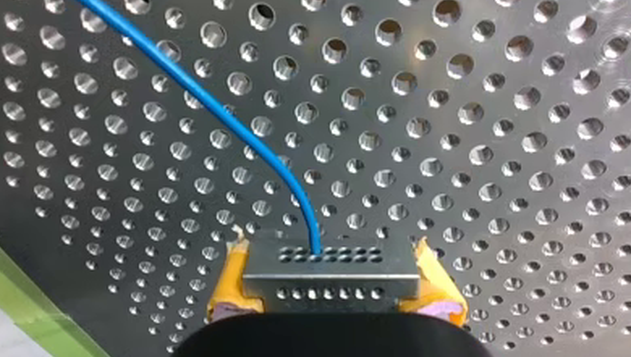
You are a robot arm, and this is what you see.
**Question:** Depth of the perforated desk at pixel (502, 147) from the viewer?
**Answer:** 7.7 inches

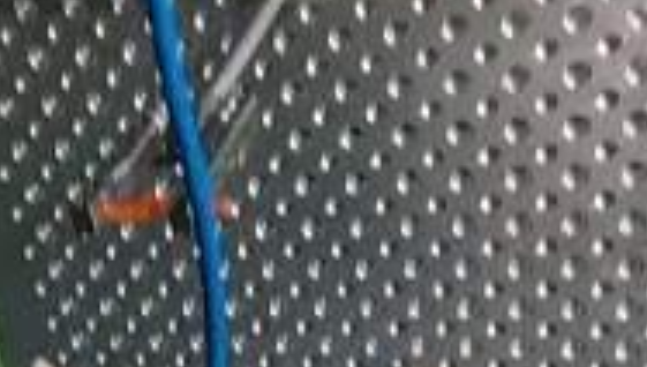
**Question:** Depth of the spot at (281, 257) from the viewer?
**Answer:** 17.1 inches

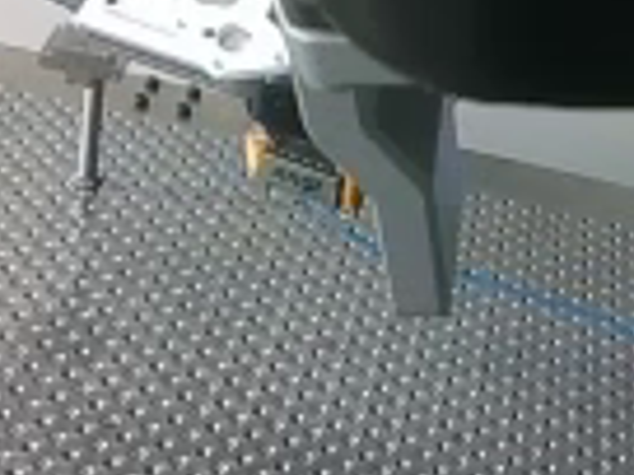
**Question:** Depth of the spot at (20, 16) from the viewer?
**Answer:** 61.9 inches

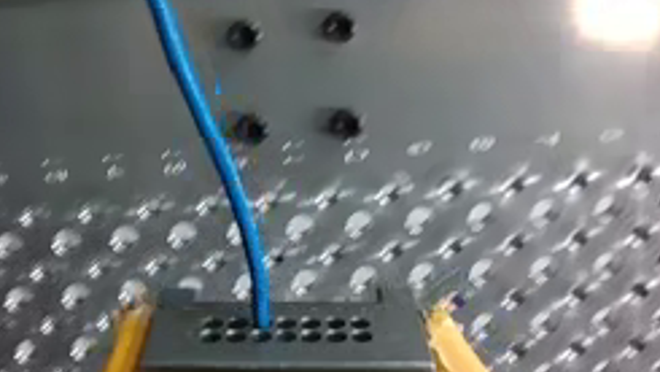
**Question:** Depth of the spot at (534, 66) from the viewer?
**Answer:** 10.2 inches

